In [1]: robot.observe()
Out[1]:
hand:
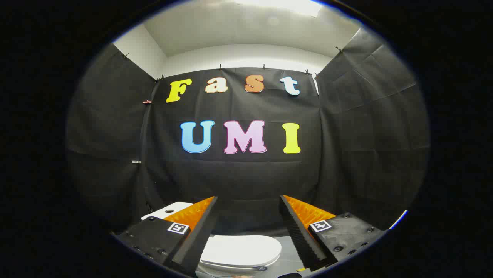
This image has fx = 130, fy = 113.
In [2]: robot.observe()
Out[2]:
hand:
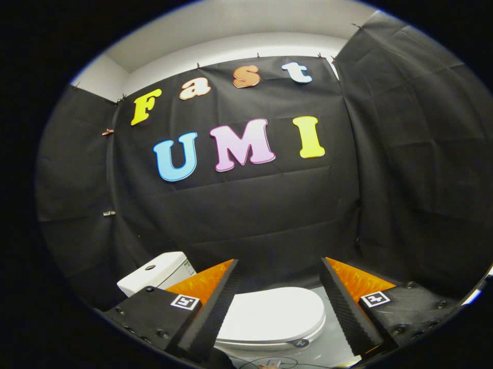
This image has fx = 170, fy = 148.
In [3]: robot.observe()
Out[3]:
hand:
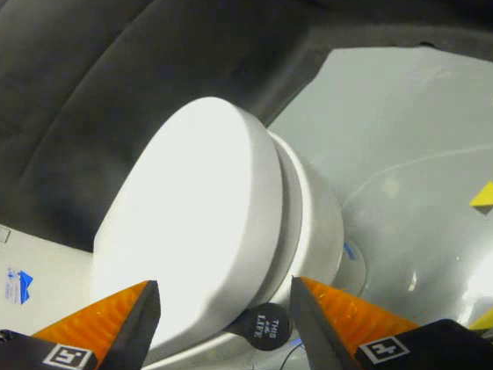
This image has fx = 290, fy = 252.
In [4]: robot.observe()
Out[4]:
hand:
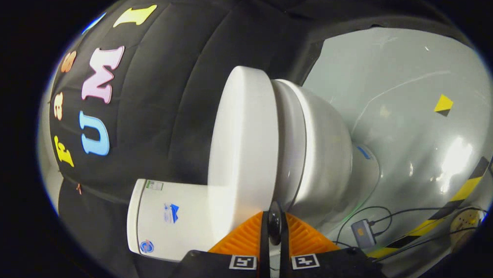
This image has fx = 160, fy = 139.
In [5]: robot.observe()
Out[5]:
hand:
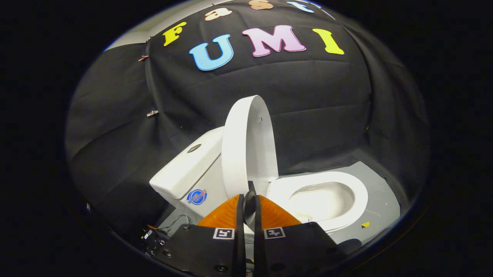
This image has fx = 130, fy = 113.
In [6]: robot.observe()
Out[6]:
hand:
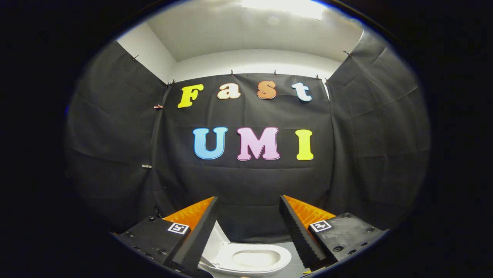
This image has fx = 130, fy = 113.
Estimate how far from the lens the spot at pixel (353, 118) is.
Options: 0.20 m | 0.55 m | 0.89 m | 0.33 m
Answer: 0.89 m
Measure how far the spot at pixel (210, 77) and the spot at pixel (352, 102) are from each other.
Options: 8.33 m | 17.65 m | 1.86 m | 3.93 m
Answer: 1.86 m
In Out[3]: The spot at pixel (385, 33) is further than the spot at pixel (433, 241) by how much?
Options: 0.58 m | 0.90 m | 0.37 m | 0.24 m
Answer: 0.24 m
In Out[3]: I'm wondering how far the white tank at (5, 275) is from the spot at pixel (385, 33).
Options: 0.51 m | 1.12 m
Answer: 1.12 m
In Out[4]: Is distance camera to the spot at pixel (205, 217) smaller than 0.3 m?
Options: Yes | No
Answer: No
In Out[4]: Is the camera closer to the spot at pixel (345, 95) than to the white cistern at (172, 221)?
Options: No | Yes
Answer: No
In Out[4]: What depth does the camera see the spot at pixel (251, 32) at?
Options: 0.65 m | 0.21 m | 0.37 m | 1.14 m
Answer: 0.65 m
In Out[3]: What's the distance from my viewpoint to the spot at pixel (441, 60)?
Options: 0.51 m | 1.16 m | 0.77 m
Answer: 0.51 m
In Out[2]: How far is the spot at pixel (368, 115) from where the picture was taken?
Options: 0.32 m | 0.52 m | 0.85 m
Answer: 0.85 m
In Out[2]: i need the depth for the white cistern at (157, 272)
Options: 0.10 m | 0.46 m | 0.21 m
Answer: 0.46 m
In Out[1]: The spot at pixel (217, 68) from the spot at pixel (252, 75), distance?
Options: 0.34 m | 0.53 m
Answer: 0.53 m
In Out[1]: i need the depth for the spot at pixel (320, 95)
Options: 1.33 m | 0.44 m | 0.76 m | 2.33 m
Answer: 1.33 m
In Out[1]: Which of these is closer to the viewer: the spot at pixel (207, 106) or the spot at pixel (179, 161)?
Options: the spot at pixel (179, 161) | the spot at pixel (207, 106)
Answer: the spot at pixel (179, 161)
